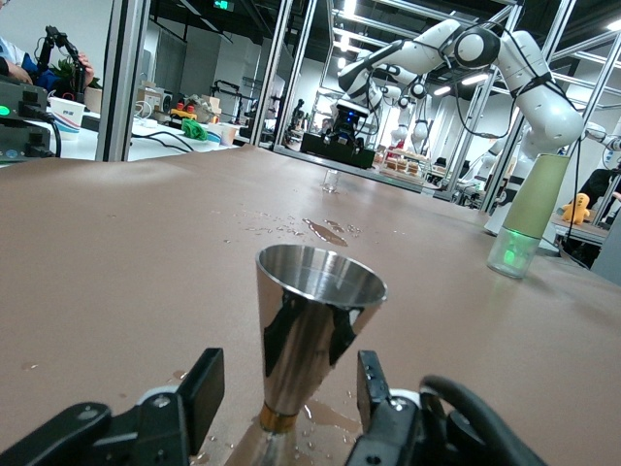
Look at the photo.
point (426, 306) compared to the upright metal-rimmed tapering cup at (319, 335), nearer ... the upright metal-rimmed tapering cup at (319, 335)
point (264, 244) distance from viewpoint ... 51.3 centimeters
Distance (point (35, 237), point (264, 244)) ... 25.3 centimeters
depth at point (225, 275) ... 38.9 centimeters
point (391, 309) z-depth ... 42.2 centimeters
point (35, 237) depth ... 35.4 centimeters
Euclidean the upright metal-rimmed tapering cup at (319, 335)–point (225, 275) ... 28.9 centimeters
